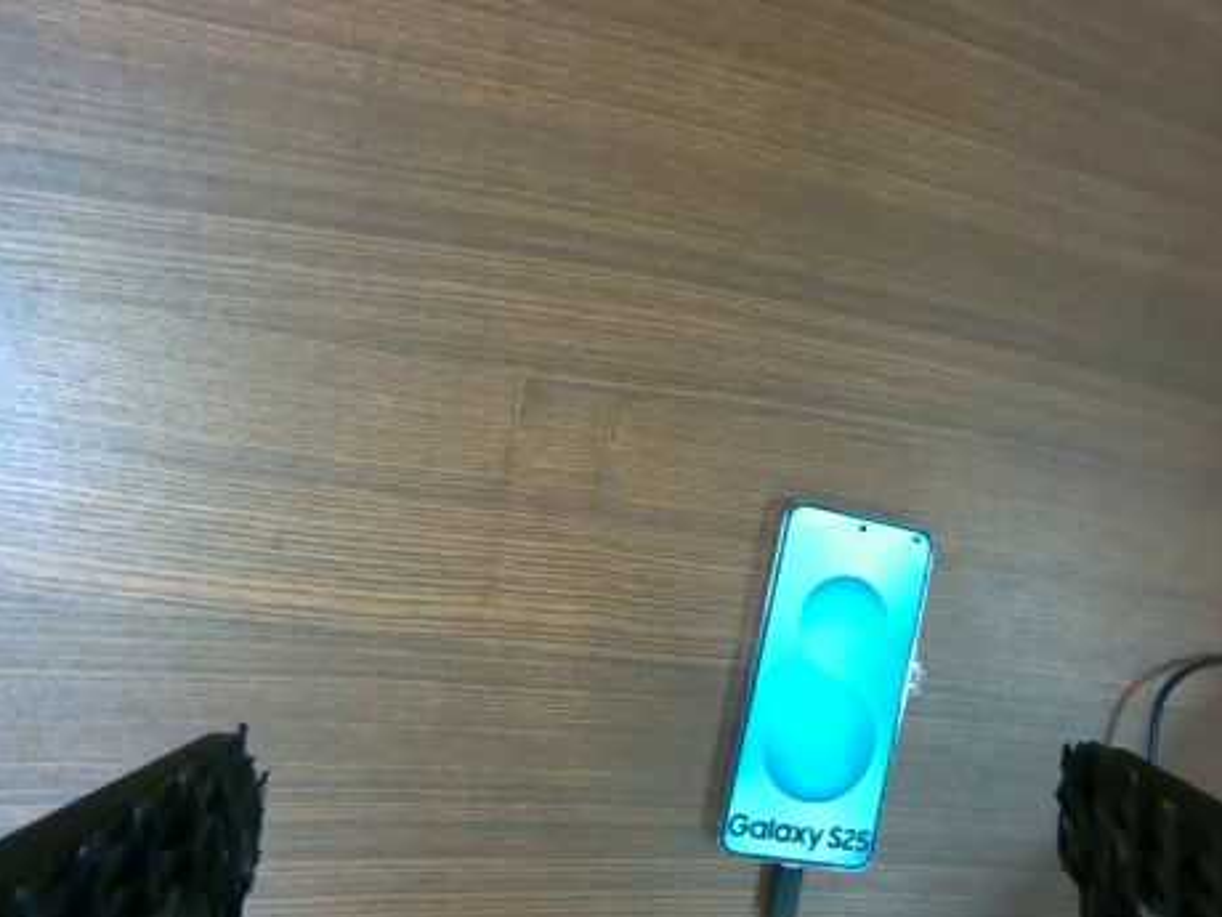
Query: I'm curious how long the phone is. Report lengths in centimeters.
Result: 14.5cm
